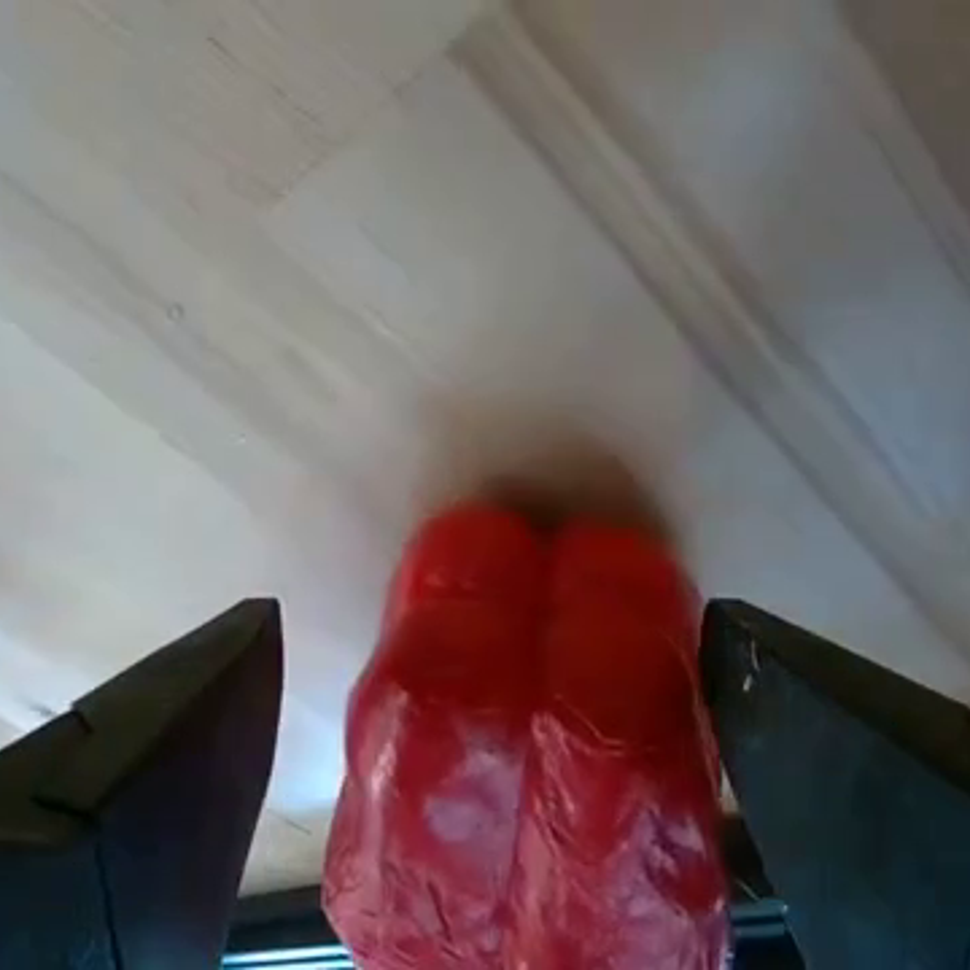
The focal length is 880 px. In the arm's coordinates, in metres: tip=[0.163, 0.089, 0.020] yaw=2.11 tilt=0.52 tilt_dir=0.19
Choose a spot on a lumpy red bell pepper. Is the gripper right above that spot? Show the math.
Lumpy red bell pepper: at (532, 715)
Going straight down, the gripper lands at: (504, 644)
Error right in the picture ≈ 0.005 m
Error up in the picture ≈ -0.005 m
Picture right, in the arm's axes = (cos(yaw), sin(yaw)) = (cos(2.11), sin(2.11)) = (-0.513, 0.858)
Picture up, in the arm's axes = (-sin(yaw), cos(yaw)) = (-0.858, -0.513)
Move = error right · picture right + error up · picture up = 0.005 · (-0.513, 0.858) + (-0.005) · (-0.858, -0.513) = (0.002, 0.007) m
Goal = tip + move = (0.163, 0.089) + (0.002, 0.007) = (0.165, 0.096) m
Length of the move = √(0.002² + 0.007²) = 0.007 m
Lined up (within 0.02 m)? 0.007 < 0.02, so yes
